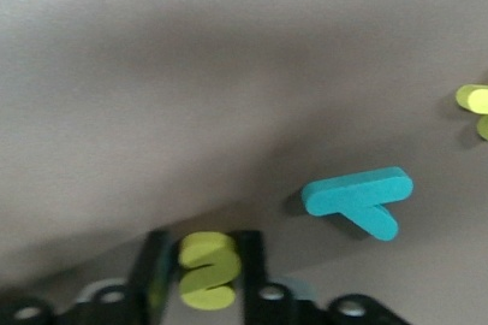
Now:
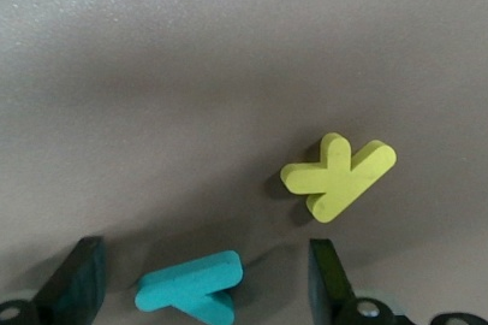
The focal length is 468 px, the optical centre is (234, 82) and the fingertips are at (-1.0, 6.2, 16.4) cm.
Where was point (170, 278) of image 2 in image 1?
[339, 187]
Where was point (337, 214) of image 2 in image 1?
out of view
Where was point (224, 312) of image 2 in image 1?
[389, 224]
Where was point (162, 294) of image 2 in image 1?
[332, 201]
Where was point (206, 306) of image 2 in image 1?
[372, 216]
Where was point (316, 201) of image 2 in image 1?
out of view
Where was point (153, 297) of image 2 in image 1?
[322, 203]
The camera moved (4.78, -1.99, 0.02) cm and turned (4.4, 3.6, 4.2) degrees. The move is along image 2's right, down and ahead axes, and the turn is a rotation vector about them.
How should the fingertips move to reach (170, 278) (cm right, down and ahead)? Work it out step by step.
Same point in image 1: (339, 187)
Lens distortion: small
With the camera's turn undone = (339, 187) rotated by (-4.4, -3.6, -4.2) degrees = (319, 217)
Shift in x = 319 − 170 = 149 px
Pixels from centre = 319 − 234 = 85 px
Depth = (focal length × move right − pixels from centre × move ahead) / shift = (468 × 4.78 − 85 × 0.02) / 149 = (2237.04 − 1.7) / 149 = 2235.34 / 149 = 15.0 cm
Right of the camera = (x − centre x) × depth / focal length = (170 − 234) × 15.0 / 468 = -2.1 cm
Down from the camera = (y − centre y) × depth / focal length = (278 − 82) × 15.0 / 468 = 6.3 cm
From the fingertips = (right, down, depth) − fingertips = (-2.1, 6.3, 15.0) − (-1.0, 6.2, 16.4) = (-1.1, 0.1, -1.4) cm
Between the fingers? yes
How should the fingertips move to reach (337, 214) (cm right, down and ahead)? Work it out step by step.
Same point in image 1: out of view, so can't triangulate
Depth ≈ 15.1 cm
Right of the camera = (x − centre x) × depth / focal length = (337 − 234) × 15.1 / 468 = 3.3 cm
Down from the camera = (y − centre y) × depth / focal length = (214 − 82) × 15.1 / 468 = 4.3 cm
From the fingertips = (right, down, depth) − fingertips = (3.3, 4.3, 15.1) − (-1.0, 6.2, 16.4) = (4.3, -1.9, -1.3) cm
Between the fingers? no
